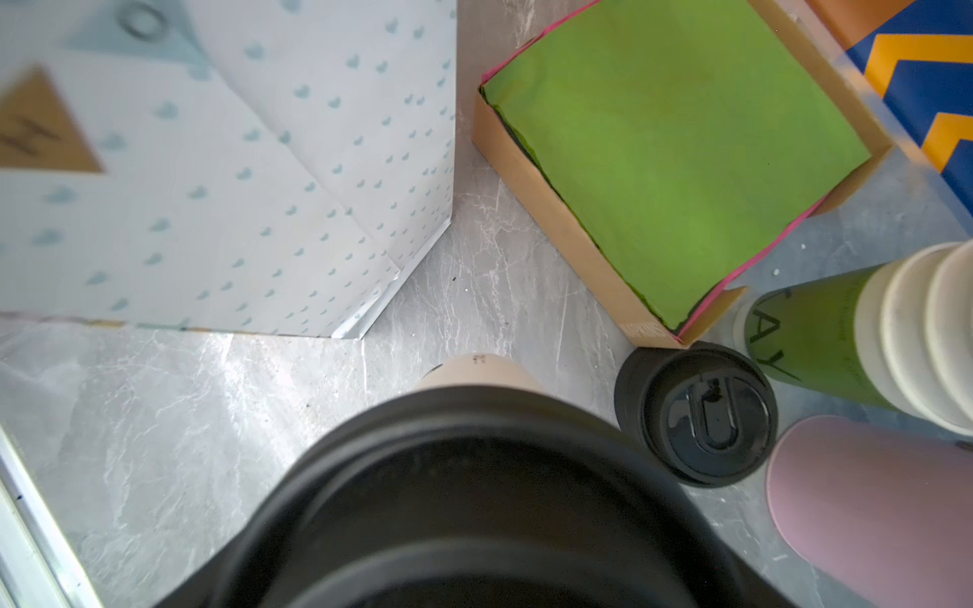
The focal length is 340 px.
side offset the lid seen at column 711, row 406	right by 15 centimetres
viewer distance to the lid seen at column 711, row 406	21 centimetres
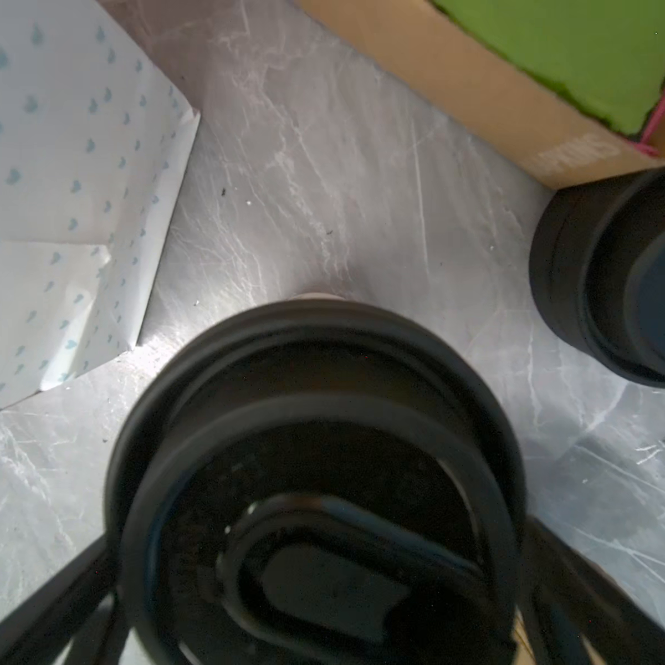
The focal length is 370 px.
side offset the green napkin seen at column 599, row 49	right by 9 centimetres
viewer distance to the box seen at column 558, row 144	13 centimetres
